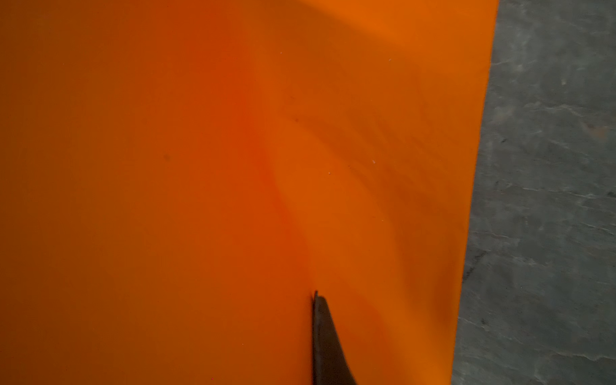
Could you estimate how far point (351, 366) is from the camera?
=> 5.7 in.
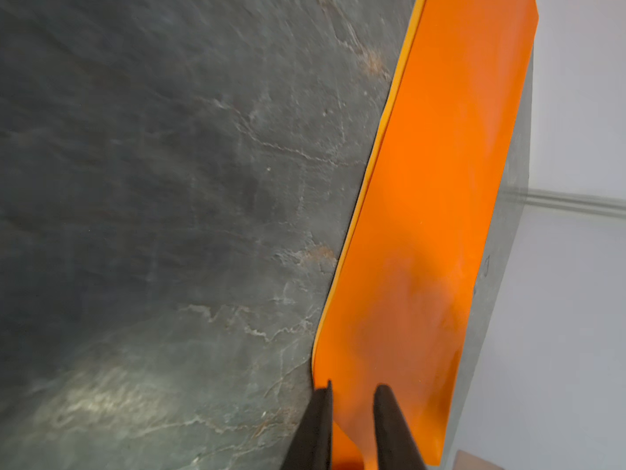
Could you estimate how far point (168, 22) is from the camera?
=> 3.5 in.
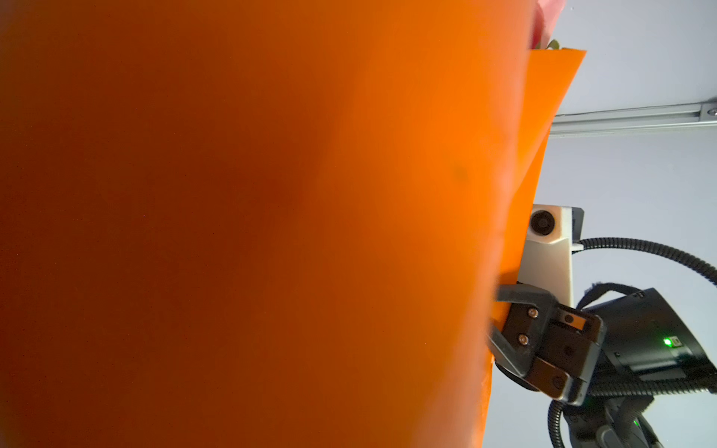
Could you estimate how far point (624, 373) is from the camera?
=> 8.8 in.
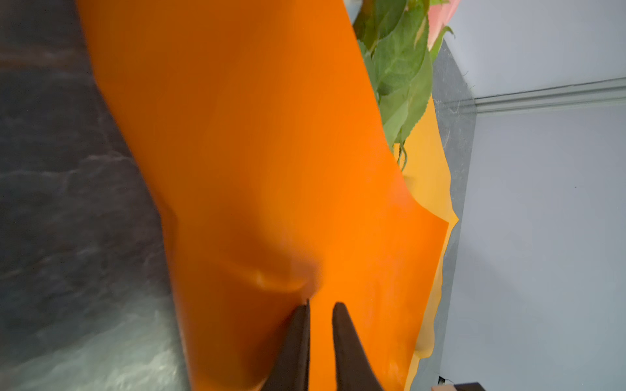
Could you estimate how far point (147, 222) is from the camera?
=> 3.5 in.
